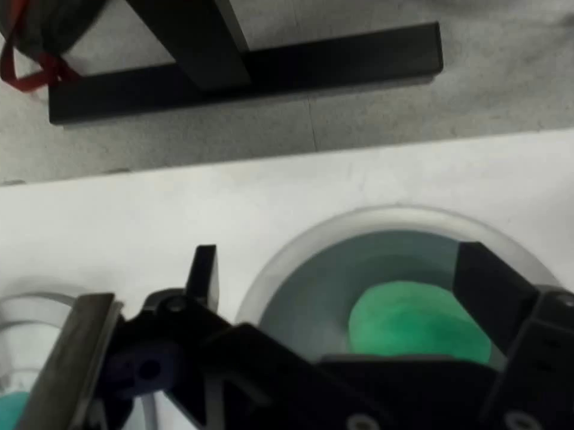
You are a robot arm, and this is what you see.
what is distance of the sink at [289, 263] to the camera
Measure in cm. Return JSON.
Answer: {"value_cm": 23.1}
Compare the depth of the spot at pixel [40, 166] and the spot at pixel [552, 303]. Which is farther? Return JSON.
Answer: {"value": "spot at pixel [40, 166]"}
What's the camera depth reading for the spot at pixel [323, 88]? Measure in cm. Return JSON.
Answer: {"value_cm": 66.3}
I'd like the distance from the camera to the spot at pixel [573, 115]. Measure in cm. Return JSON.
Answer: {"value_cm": 67.5}
